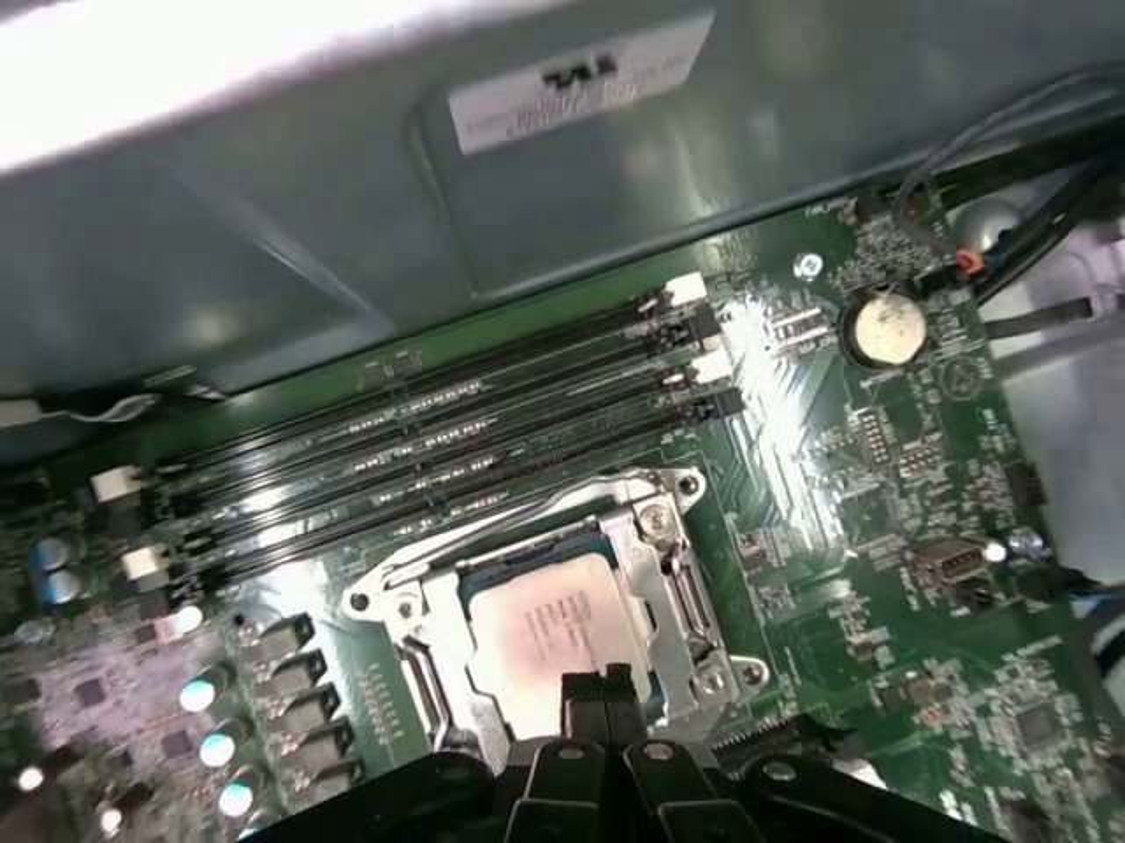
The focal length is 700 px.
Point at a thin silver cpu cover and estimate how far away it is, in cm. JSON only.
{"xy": [580, 580], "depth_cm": 18.3}
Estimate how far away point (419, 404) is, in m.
0.185
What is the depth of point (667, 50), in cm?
7.9
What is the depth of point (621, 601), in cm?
18.4
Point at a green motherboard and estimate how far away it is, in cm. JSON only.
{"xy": [865, 527], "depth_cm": 19.6}
